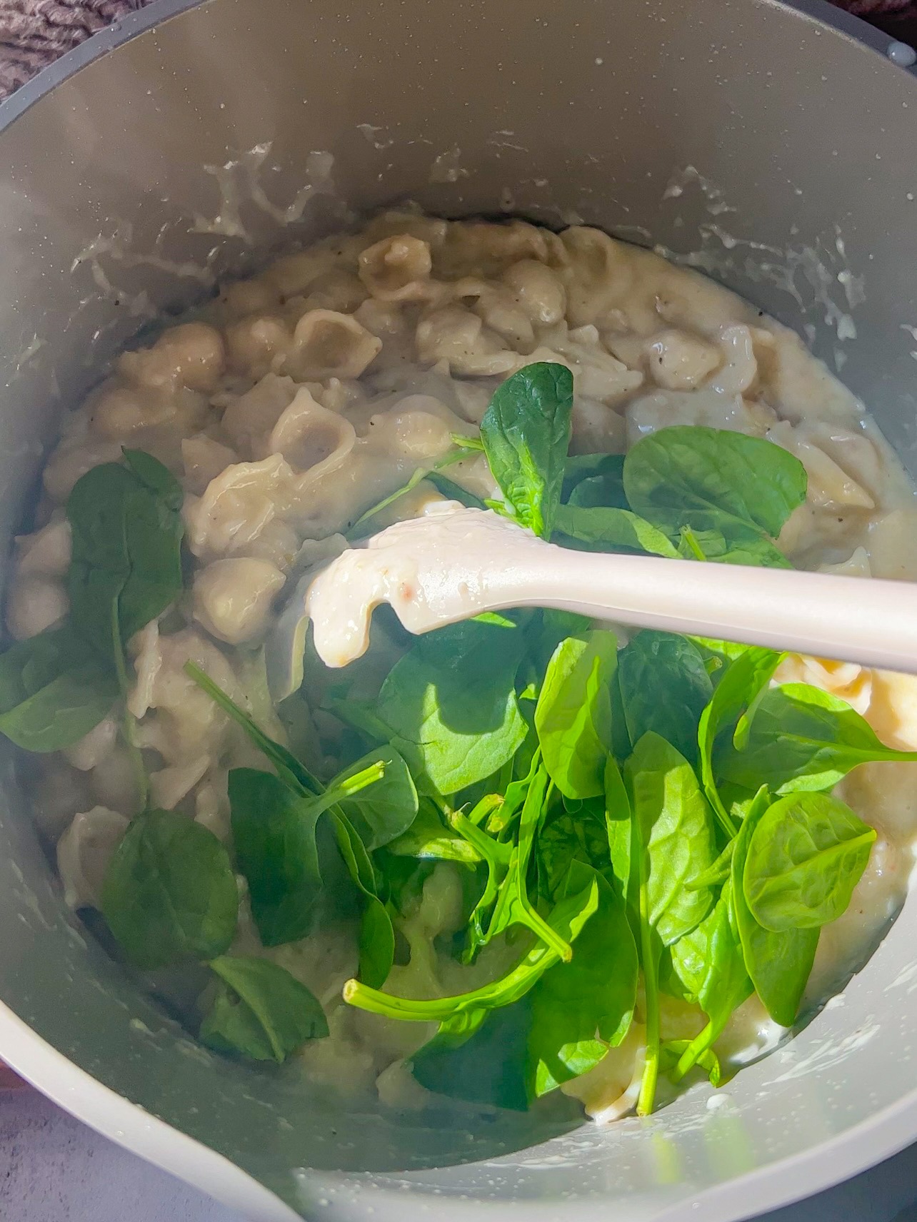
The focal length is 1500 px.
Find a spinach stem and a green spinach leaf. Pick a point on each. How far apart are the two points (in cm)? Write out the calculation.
Spinach stem: at (649, 997), depth ≈ 29.0 cm
Green spinach leaf: at (498, 988), depth ≈ 28.4 cm
Offset in the image plane ≈ 3.0 cm
Depth offset = 29.0 - 28.4 = 0.6 cm
Total distance = √(offset in the image plane² + depth offset²) = √(3.0² + 0.6²) = 3.1 cm
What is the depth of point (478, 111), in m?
0.340
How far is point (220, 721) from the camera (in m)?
0.314
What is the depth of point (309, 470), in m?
0.326
